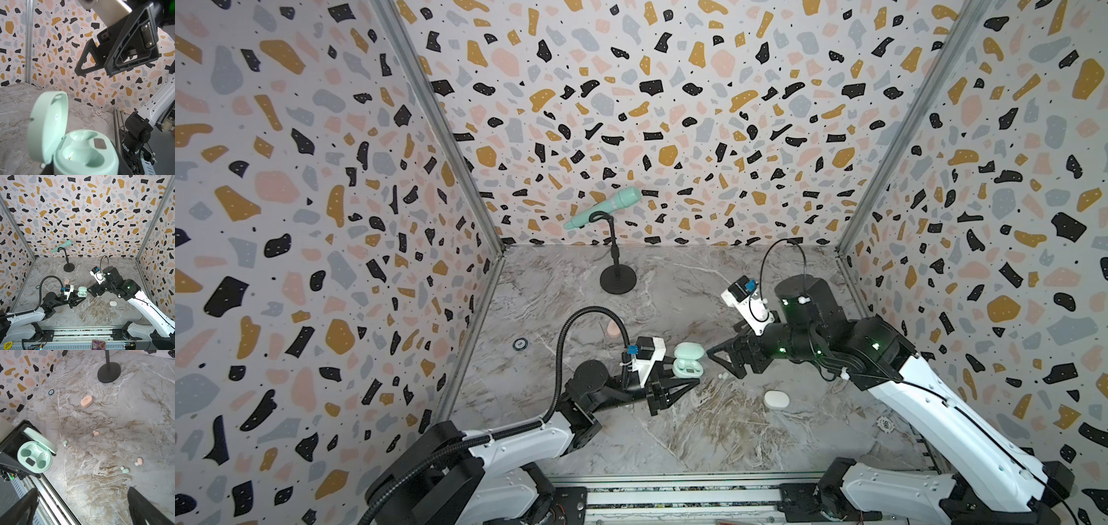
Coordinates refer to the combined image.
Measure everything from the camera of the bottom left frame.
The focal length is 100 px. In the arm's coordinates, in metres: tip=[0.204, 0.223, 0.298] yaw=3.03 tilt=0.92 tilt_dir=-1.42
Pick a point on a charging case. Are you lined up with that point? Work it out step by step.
Charging case: pixel (35, 457)
Spot straight below the gripper: (108, 484)
Offset right in the picture ≈ -0.091 m
Offset up in the picture ≈ 0.044 m
Picture right, in the arm's axes = (cos(yaw), sin(yaw)) = (cos(3.03), sin(3.03)) = (-0.994, 0.111)
Picture up, in the arm's axes = (-sin(yaw), cos(yaw)) = (-0.111, -0.994)
Move = offset right × picture right + offset up × picture up = -0.091 × (-0.994, 0.111) + 0.044 × (-0.111, -0.994) = (0.086, -0.054) m
Goal = tip + move = (0.204, 0.223) + (0.086, -0.054) = (0.290, 0.169) m
Distance to move = √(0.086² + (-0.054)²) = 0.102 m
Lined up (within 0.02 m)? 0.102 ≥ 0.02, so no
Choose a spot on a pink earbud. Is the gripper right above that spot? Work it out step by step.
Pink earbud: pixel (95, 433)
Spot straight below the gripper: (108, 484)
Offset right in the picture ≈ -0.029 m
Offset up in the picture ≈ 0.183 m
Picture right, in the arm's axes = (cos(yaw), sin(yaw)) = (cos(3.03), sin(3.03)) = (-0.994, 0.111)
Picture up, in the arm's axes = (-sin(yaw), cos(yaw)) = (-0.111, -0.994)
Move = offset right × picture right + offset up × picture up = -0.029 × (-0.994, 0.111) + 0.183 × (-0.111, -0.994) = (0.009, -0.185) m
Goal = tip + move = (0.204, 0.223) + (0.009, -0.185) = (0.213, 0.038) m
Distance to move = √(0.009² + (-0.185)²) = 0.185 m
Lined up (within 0.02 m)? 0.185 ≥ 0.02, so no
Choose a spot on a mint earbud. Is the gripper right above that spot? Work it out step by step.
Mint earbud: pixel (65, 442)
Spot straight below the gripper: (108, 484)
Offset right in the picture ≈ -0.168 m
Offset up in the picture ≈ 0.160 m
Picture right, in the arm's axes = (cos(yaw), sin(yaw)) = (cos(3.03), sin(3.03)) = (-0.994, 0.111)
Picture up, in the arm's axes = (-sin(yaw), cos(yaw)) = (-0.111, -0.994)
Move = offset right × picture right + offset up × picture up = -0.168 × (-0.994, 0.111) + 0.160 × (-0.111, -0.994) = (0.149, -0.178) m
Goal = tip + move = (0.204, 0.223) + (0.149, -0.178) = (0.353, 0.045) m
Distance to move = √(0.149² + (-0.178)²) = 0.232 m
Lined up (within 0.02 m)? 0.232 ≥ 0.02, so no
